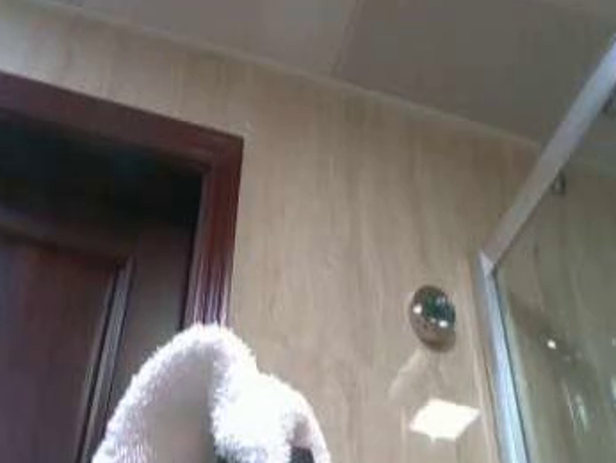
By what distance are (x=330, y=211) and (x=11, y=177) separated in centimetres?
65.4

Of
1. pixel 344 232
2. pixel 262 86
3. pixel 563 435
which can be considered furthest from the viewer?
pixel 262 86

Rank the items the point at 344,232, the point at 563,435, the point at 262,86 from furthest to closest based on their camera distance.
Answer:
the point at 262,86 > the point at 344,232 > the point at 563,435

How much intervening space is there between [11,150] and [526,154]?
1.181 m

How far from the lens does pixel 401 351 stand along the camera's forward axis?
3.557 ft

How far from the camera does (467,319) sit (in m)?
1.175

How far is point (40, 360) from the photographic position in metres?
0.961

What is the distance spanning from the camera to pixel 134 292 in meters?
1.085

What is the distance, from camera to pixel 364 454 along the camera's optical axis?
3.117ft

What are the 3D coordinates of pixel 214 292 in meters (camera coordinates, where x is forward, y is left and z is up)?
(1.006, 0.166, -0.082)

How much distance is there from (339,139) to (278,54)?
0.205m

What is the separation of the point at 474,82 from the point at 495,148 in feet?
0.494

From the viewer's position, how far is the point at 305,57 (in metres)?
1.356

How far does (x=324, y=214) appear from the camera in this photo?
1198 mm

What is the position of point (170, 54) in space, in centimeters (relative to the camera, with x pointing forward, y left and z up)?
(129.4, 31.4, 30.0)

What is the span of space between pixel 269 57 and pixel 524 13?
54.8 cm

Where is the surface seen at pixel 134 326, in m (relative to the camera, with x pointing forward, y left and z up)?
(1.049, 0.327, -0.135)

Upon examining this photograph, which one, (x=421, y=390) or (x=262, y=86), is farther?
(x=262, y=86)

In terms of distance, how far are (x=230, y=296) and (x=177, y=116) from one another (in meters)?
0.359

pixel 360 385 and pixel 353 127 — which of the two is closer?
pixel 360 385

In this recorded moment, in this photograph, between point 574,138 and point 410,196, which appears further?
point 410,196

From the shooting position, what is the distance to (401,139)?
1.397 meters

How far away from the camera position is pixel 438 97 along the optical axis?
1429mm
